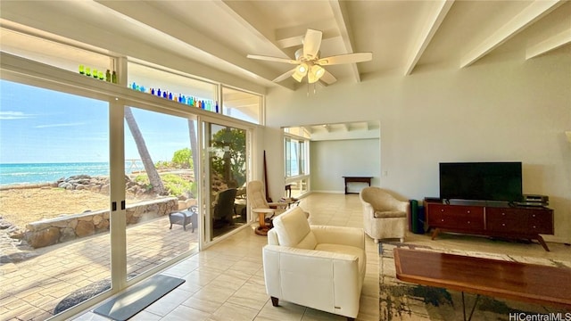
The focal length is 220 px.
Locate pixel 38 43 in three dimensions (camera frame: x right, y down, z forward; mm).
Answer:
(-2445, -1163, 2203)

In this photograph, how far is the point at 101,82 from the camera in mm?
2412

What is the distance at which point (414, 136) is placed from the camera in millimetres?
4590

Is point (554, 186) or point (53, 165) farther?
point (554, 186)

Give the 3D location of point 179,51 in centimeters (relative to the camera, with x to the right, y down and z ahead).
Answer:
(-159, -164, 334)

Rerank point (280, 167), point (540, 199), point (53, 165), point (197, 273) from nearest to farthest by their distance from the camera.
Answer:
1. point (53, 165)
2. point (197, 273)
3. point (540, 199)
4. point (280, 167)

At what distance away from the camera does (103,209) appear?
8.32 ft

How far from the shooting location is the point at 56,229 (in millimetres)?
2209

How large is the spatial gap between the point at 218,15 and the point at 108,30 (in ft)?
4.22

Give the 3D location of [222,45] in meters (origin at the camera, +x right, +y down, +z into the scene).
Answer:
(-1.00, -1.82, 3.52)

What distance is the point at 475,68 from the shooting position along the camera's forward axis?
4.19 meters

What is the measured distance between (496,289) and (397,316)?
0.85 m

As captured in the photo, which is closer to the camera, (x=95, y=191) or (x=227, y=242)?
(x=95, y=191)

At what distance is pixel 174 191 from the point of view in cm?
349

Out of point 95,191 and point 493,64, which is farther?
point 493,64

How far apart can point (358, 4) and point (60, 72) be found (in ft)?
10.5

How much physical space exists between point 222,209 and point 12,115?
10.1 ft

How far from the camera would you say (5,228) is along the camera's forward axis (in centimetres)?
192

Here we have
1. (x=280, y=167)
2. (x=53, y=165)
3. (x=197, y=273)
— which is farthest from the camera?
(x=280, y=167)

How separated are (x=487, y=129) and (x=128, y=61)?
19.8 ft

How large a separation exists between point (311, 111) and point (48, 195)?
4.64 metres

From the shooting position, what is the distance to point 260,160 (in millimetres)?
5711

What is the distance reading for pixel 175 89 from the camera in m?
3.56
